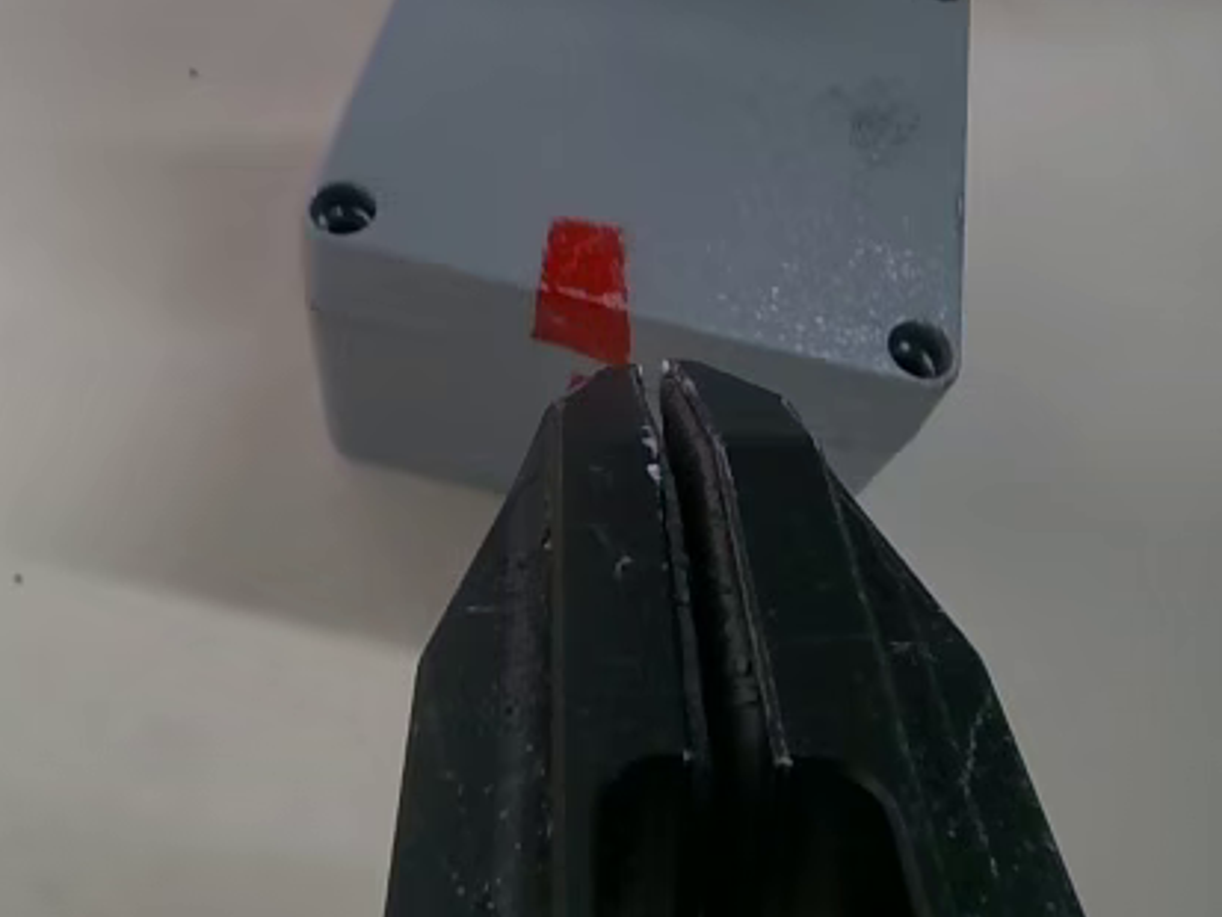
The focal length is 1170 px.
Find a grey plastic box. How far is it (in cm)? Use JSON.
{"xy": [729, 90], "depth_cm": 14.9}
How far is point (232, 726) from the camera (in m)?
0.15
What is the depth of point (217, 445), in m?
0.17
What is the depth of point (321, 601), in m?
0.16
